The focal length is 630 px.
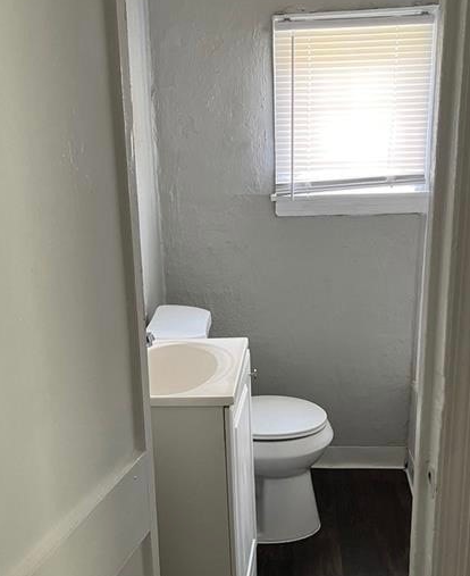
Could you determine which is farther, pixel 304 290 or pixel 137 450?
pixel 304 290

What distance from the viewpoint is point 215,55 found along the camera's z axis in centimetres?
248

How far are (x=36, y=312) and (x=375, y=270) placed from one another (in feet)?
6.83

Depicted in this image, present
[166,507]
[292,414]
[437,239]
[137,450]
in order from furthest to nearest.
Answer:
[292,414] → [166,507] → [137,450] → [437,239]

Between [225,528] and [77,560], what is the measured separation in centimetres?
86

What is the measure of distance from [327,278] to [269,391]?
0.58 meters

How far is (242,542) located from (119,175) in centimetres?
129

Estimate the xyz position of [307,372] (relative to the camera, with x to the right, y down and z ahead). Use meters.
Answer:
(0.32, 0.38, 2.82)

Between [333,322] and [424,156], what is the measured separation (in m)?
0.79

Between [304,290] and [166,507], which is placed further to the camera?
[304,290]

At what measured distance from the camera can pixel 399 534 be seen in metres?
2.47

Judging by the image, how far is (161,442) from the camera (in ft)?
5.34

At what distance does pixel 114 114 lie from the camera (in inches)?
37.6

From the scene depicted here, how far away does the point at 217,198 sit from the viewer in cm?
265

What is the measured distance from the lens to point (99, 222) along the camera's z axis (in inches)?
36.3

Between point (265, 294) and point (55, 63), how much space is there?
2.00m

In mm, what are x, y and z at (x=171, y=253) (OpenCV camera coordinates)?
(-274, -149, 2723)

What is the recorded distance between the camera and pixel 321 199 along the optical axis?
2604mm

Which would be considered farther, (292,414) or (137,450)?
(292,414)

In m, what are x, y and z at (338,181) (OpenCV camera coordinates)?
(0.43, -0.44, 2.61)

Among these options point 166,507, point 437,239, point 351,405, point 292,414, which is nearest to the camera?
point 437,239

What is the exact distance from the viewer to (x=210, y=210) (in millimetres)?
2666

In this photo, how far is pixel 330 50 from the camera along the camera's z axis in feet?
8.08
